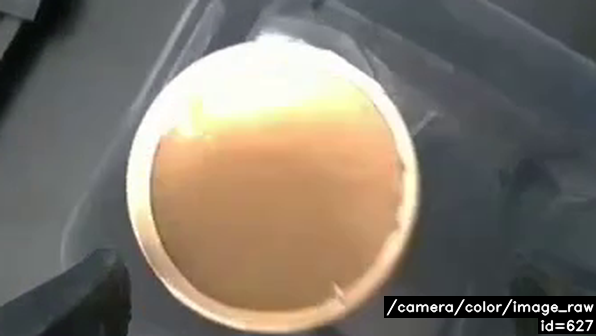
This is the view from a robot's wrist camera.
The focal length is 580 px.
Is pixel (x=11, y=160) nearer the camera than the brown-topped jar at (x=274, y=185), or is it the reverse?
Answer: the brown-topped jar at (x=274, y=185)
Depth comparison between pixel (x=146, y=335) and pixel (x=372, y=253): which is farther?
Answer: pixel (x=146, y=335)
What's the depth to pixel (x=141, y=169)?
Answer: 11.5 cm
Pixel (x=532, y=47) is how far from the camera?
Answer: 24.5 cm
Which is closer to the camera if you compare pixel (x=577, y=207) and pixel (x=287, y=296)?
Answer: pixel (x=287, y=296)
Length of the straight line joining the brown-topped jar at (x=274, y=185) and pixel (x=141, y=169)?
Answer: 2.7 cm
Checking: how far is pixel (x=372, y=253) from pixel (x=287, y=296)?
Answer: 1.9 cm
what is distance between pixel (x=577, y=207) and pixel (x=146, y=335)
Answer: 18.6 cm
